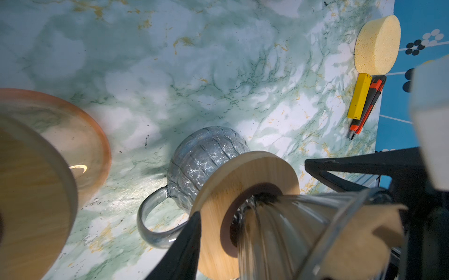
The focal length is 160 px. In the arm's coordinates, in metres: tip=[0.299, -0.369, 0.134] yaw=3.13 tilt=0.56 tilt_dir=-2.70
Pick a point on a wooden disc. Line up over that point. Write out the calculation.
Wooden disc: at (256, 167)
Spot straight below the gripper: (222, 206)
Offset right in the image ≈ 0.027 m
Offset up in the image ≈ 0.020 m
Image right, in the arm's axes = (cos(yaw), sin(yaw)) = (cos(3.13), sin(3.13)) = (-1.000, 0.012)
Image up, in the arm's axes = (-sin(yaw), cos(yaw)) = (-0.012, -1.000)
Move = offset right × image right + offset up × image up = 0.027 × (-1.000, 0.012) + 0.020 × (-0.012, -1.000) = (-0.027, -0.020) m
New position = tip + move = (0.299, -0.369) + (-0.027, -0.020) = (0.272, -0.389) m
Length of the move = √((-0.027)² + (-0.020)²) = 0.034 m
Lined up already (within 0.02 m)? 0.034 ≥ 0.02, so no
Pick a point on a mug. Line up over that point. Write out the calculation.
Mug: at (214, 144)
Spot straight below the gripper: (222, 206)
Offset right in the image ≈ 0.022 m, ignoring height (the point only appears left of the landing spot because of the viewpoint)
Offset up in the image ≈ 0.019 m
Image right, in the arm's axes = (cos(yaw), sin(yaw)) = (cos(3.13), sin(3.13)) = (-1.000, 0.012)
Image up, in the arm's axes = (-sin(yaw), cos(yaw)) = (-0.012, -1.000)
Move = offset right × image right + offset up × image up = 0.022 × (-1.000, 0.012) + 0.019 × (-0.012, -1.000) = (-0.022, -0.019) m
New position = tip + move = (0.299, -0.369) + (-0.022, -0.019) = (0.277, -0.388) m
Length of the move = √((-0.022)² + (-0.019)²) = 0.029 m
Lined up already (within 0.02 m)? 0.029 ≥ 0.02, so no
